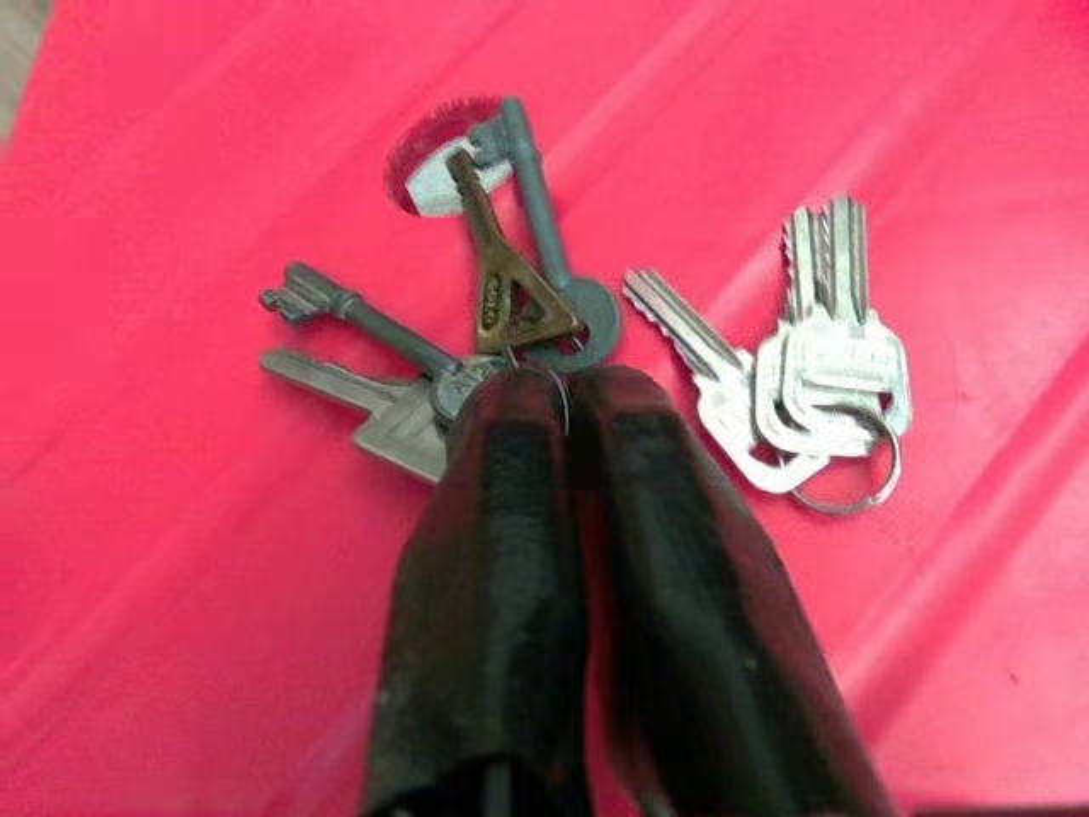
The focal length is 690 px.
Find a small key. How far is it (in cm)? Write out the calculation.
Pixel: (720, 366)
Edge pixels: (635, 271), (797, 484)
Apparent span = √((797 - 635)² + (484 - 271)²) = 268 px
Physical span ≈ 4.5 cm
Distance from the camera = focal length · physical span / apparent span = 690 · 4.5 / 268 = 11.6 cm
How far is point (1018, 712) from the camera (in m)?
0.09
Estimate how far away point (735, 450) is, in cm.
10.5
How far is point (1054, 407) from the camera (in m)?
0.10
